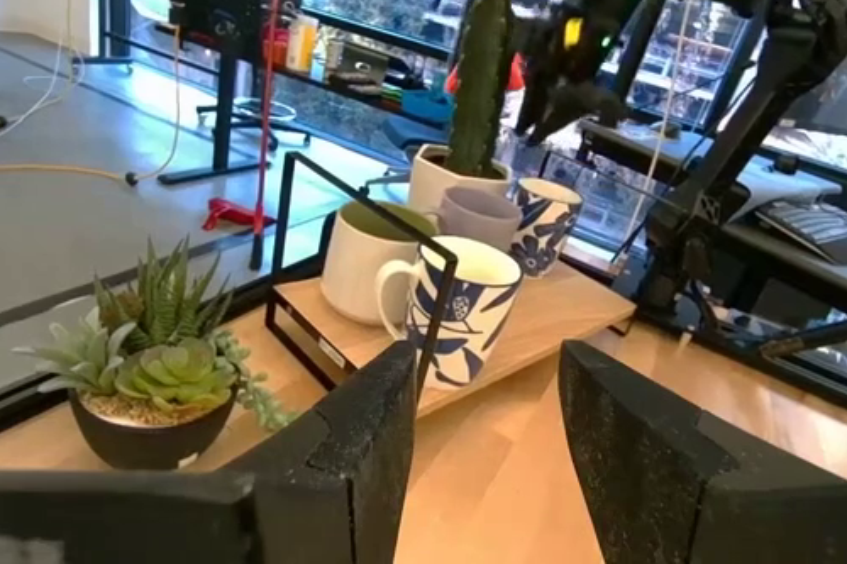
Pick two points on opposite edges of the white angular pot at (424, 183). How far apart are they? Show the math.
Physical size ≈ 12.2 cm
Edge pixels: (412, 177), (507, 188)
Size in the image = √((507 − 412)² + (188 − 177)²) = 96 px
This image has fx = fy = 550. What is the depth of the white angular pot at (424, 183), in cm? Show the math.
Distance from the camera = focal length × physical size / size in the image = 550 × 12.2 / 96 = 69.9 cm
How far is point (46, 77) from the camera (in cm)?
366.7
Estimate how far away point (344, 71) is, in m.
2.324
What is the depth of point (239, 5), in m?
2.189
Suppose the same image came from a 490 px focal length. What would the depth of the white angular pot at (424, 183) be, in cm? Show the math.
Distance from the camera = focal length × physical size / size in the image = 490 × 12.2 / 96 = 62.3 cm
